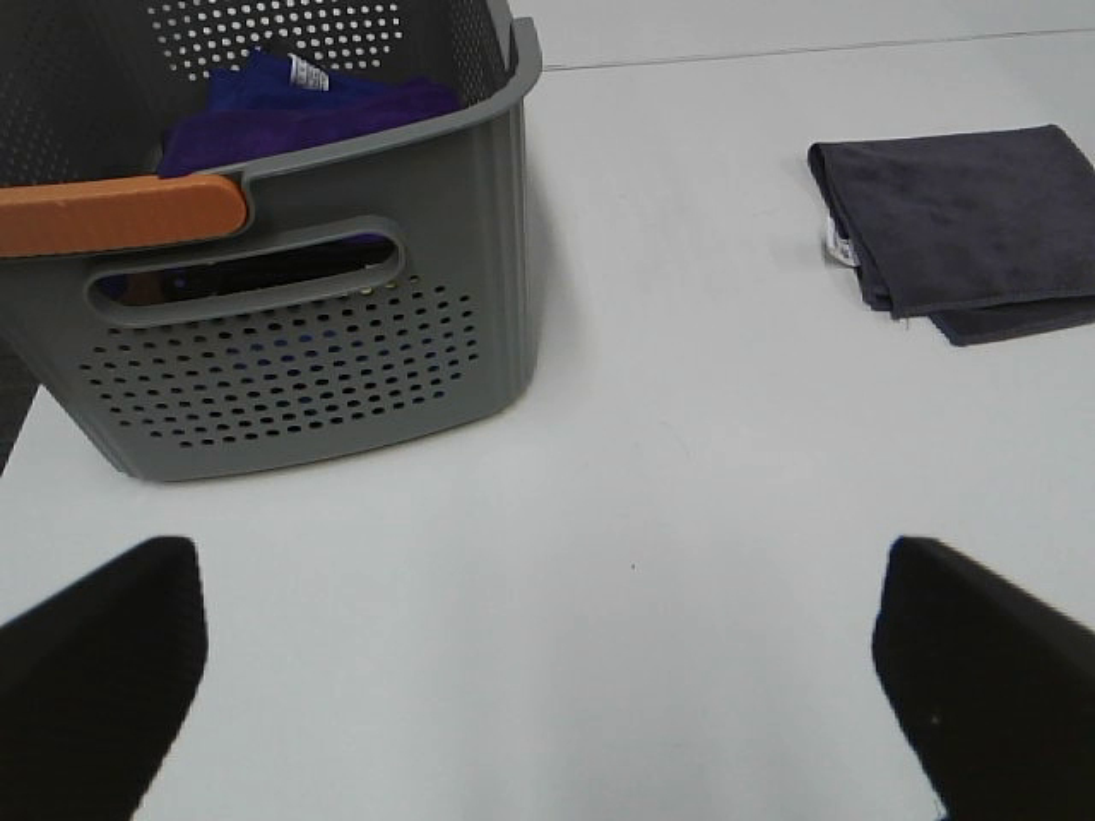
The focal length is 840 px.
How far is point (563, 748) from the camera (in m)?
0.327
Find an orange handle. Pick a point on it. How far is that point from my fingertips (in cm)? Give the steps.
Where the fingertips would meet: pixel (543, 595), depth ≈ 12.1 cm
Orange handle: pixel (120, 216), depth ≈ 26.9 cm
Forward = object depth - fingertip depth = 26.9 - 12.1 = 14.8 cm
Right of the fingertips ≈ -13.4 cm
Down from the fingertips ≈ -8.1 cm
Total distance = sqrt(forward^2 + right^2 + down^2) = sqrt(14.8^2 + (-13.4)^2 + (-8.1)^2) = 21.5 cm
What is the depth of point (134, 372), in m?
0.340
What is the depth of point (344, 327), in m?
0.342
